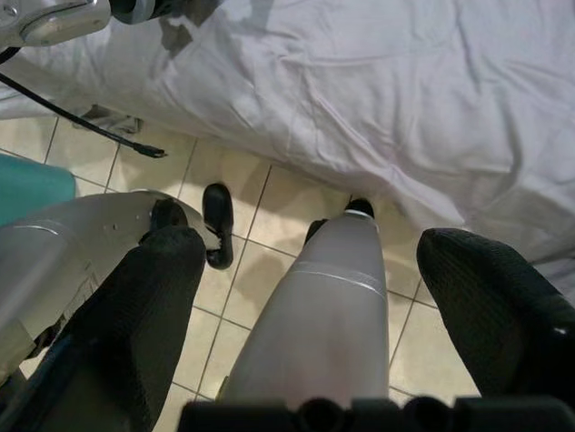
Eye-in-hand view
Q: Compute the norm of the vector from the spot at pixel x=128, y=314 to the spot at pixel x=42, y=344.
Options: 0.234 metres | 0.123 metres | 0.848 metres | 0.446 metres
A: 0.234 metres
Q: Judging by depth only, is the spot at pixel x=42, y=344 nearer to the viewer than the spot at pixel x=159, y=275?
Options: No | Yes
A: No
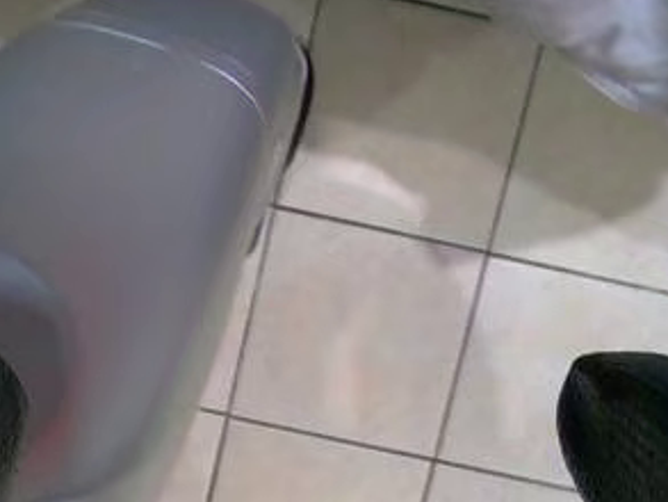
Q: Compute the norm of the vector from the spot at pixel x=495, y=167 to the spot at pixel x=587, y=443.
Options: 0.161 metres | 0.649 metres | 0.323 metres | 1.303 metres
A: 0.649 metres
Q: Judging by depth only, is the spot at pixel x=641, y=172 nearer to the viewer than the spot at pixel x=94, y=373?
Options: Yes | No
A: No
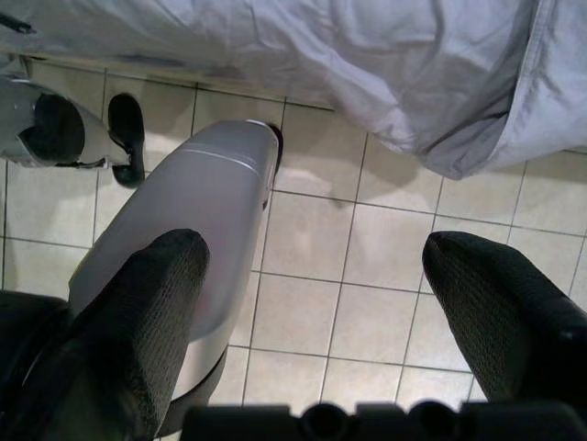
Q: Compute the norm of the vector from the spot at pixel x=355, y=74 to the spot at pixel x=315, y=84.
Options: 0.013 metres | 0.048 metres | 0.025 metres | 0.093 metres
A: 0.048 metres
Q: Judging by depth only, is the spot at pixel x=380, y=395 nearer to the viewer than the spot at pixel x=355, y=74?
Options: No | Yes
A: No
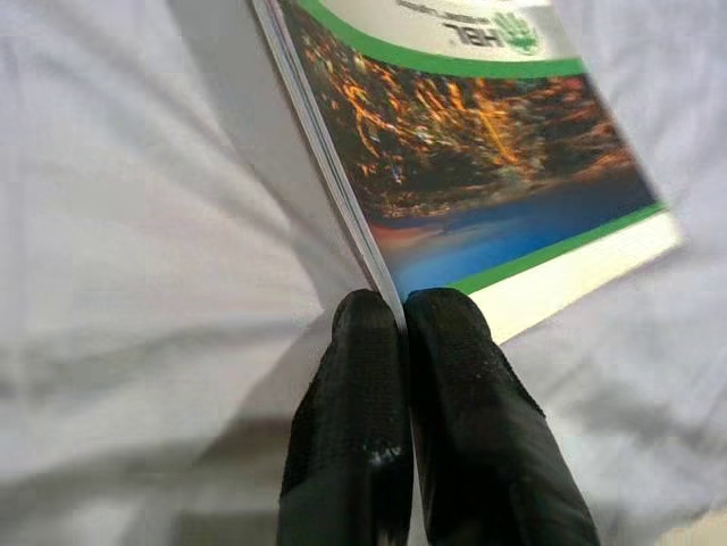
Q: Compute the norm of the vector from the spot at pixel x=621, y=36 to the spot at pixel x=498, y=69.
Options: 0.056 metres | 0.093 metres | 0.033 metres | 0.020 metres
A: 0.093 metres
Q: Judging by depth only, is the spot at pixel x=232, y=69 nearer to the viewer than the spot at pixel x=625, y=518?
Options: No | Yes
A: Yes
